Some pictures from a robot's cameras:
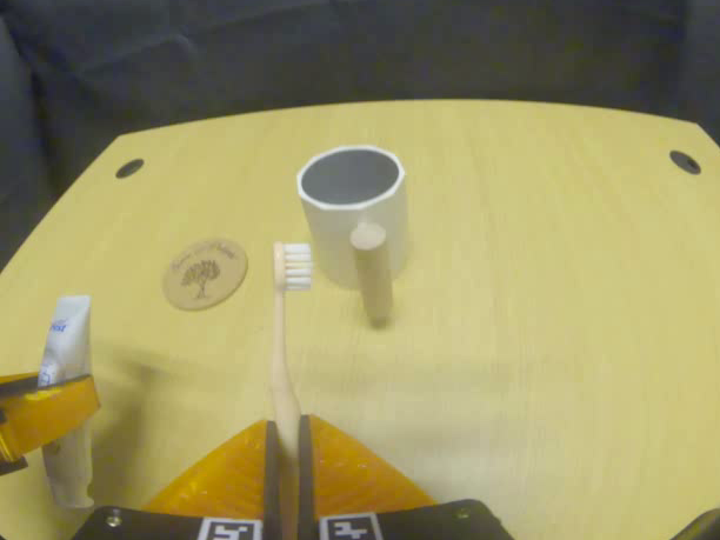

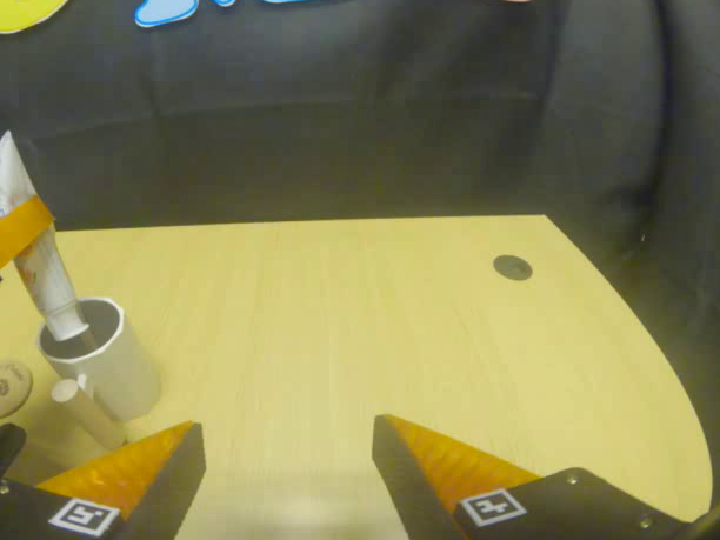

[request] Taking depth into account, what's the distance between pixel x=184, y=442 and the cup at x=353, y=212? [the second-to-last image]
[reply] roughly 22.0 cm
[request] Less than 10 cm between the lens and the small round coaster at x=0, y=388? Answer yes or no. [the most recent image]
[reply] no
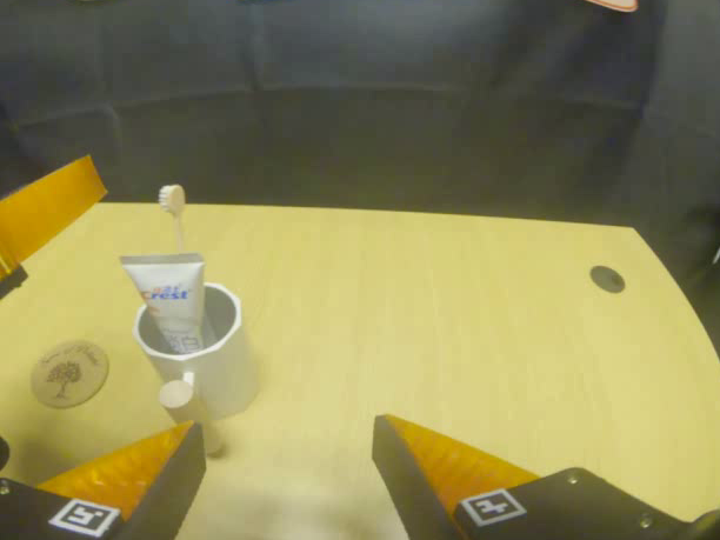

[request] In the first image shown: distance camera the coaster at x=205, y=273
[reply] roughly 33.0 cm
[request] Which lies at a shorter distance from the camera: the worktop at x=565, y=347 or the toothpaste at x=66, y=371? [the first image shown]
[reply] the toothpaste
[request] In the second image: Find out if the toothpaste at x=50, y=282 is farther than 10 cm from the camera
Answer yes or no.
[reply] yes
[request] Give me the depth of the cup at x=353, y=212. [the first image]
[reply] roughly 24.0 cm
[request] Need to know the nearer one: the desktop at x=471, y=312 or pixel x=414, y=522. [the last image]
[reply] pixel x=414, y=522
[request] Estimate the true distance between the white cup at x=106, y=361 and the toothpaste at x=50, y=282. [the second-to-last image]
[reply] roughly 7.8 cm
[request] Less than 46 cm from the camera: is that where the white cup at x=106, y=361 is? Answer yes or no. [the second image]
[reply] yes
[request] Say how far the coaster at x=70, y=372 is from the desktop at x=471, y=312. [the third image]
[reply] roughly 40.1 cm
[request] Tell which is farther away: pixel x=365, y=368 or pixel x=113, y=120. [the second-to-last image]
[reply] pixel x=113, y=120
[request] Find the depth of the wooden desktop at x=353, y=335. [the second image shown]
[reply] roughly 36.7 cm
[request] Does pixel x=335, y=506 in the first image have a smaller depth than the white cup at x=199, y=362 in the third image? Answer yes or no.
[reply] yes
